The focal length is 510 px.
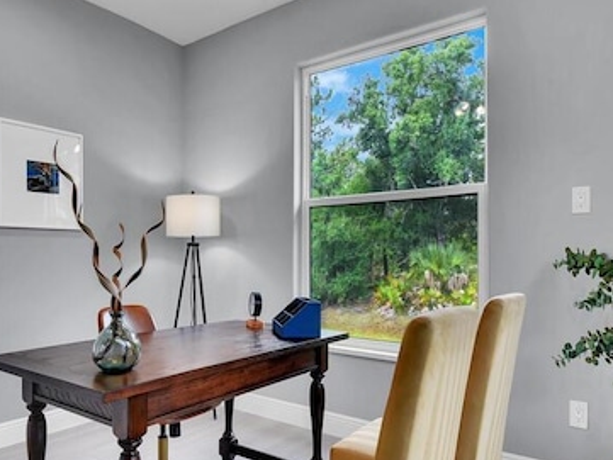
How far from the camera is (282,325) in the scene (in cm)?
222

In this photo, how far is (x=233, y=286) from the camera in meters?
3.75

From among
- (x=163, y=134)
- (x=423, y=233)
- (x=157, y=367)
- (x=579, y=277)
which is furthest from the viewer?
(x=163, y=134)

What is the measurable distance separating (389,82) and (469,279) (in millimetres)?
1284

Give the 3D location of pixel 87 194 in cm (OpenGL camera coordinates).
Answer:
(-149, 24, -326)

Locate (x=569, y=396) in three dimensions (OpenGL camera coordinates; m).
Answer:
(1.20, -0.79, -2.61)

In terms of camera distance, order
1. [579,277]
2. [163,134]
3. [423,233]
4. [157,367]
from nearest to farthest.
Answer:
[157,367] < [579,277] < [423,233] < [163,134]

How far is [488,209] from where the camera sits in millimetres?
2850

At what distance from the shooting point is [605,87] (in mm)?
2610

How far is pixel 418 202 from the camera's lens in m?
3.12

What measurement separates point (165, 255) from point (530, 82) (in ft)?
8.56

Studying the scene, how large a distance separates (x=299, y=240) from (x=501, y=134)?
1.35 m

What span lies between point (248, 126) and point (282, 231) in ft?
2.74

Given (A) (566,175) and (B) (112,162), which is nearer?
(A) (566,175)

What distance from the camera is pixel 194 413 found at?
161 cm

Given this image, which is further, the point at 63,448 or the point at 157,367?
the point at 63,448

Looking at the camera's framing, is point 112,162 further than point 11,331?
Yes

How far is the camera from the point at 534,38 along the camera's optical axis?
9.11 ft

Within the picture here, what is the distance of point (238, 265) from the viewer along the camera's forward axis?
3.73 metres

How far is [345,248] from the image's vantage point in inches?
133

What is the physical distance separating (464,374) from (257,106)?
2819 millimetres

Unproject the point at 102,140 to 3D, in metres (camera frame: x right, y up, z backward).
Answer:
(-1.44, 0.63, -3.41)

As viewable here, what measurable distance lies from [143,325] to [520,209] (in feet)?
6.42
